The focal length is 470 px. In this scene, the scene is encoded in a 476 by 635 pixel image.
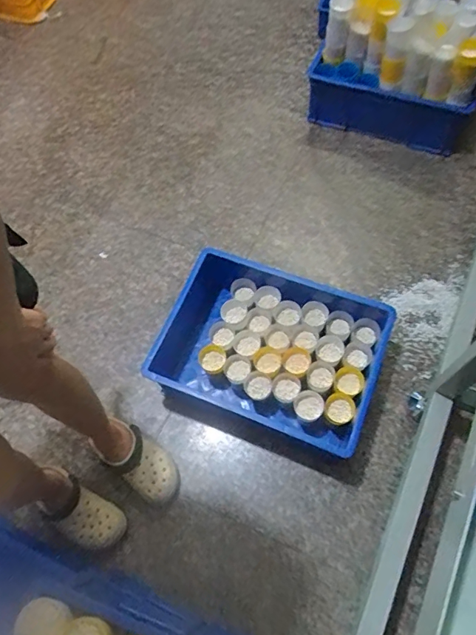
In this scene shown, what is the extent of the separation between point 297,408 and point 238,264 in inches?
14.36

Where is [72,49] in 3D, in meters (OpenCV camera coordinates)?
(-0.560, -0.907, 1.580)

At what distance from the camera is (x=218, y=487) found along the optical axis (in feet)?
3.421

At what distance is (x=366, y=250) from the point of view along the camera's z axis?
1.290 meters

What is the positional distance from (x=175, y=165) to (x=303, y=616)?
3.946ft

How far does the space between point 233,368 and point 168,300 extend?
0.942 feet

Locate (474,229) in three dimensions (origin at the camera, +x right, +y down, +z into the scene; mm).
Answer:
(648, -239, 1275)

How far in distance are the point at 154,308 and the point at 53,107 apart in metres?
0.795

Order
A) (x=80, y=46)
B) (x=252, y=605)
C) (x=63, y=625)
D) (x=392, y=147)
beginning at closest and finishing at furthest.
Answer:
(x=63, y=625), (x=252, y=605), (x=392, y=147), (x=80, y=46)

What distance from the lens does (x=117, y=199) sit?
1356 mm

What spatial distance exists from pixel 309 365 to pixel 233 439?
0.803 feet

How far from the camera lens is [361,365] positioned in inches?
41.00

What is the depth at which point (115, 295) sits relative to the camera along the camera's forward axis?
4.098 feet

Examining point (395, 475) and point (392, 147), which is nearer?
point (395, 475)

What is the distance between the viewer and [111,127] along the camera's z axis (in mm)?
1448

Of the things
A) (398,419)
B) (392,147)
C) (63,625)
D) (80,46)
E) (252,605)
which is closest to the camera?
(63,625)

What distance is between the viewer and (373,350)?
3.422 ft

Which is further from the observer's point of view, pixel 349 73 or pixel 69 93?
pixel 69 93

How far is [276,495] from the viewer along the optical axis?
3.349 feet

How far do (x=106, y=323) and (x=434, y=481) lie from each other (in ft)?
2.841

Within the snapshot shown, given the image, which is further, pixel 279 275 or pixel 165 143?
pixel 165 143

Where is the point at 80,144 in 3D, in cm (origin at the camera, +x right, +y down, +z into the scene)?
(-48.6, -53.4, 144.3)

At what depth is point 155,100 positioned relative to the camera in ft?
4.998
